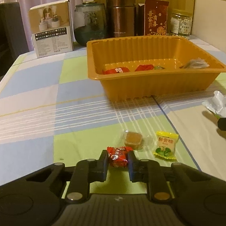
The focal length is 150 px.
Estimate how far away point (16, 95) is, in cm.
28.3
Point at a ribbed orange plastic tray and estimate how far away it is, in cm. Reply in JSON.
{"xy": [154, 84], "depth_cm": 23.7}
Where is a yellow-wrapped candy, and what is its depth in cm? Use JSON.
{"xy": [165, 145], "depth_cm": 17.8}
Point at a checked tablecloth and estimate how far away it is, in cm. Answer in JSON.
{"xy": [29, 102], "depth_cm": 26.4}
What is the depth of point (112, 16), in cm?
45.2
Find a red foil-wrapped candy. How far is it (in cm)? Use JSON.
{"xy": [118, 156], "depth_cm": 14.8}
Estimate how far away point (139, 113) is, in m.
0.238
